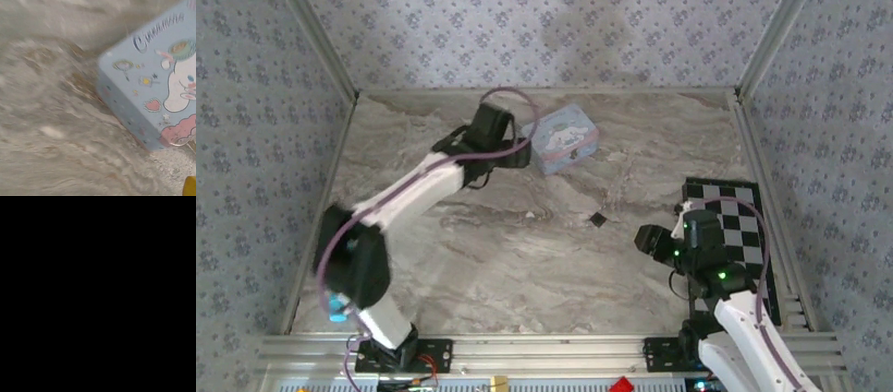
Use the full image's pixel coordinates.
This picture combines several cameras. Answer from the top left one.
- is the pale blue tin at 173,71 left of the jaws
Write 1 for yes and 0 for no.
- 0
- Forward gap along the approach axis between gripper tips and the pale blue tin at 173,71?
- Roughly 15 cm.
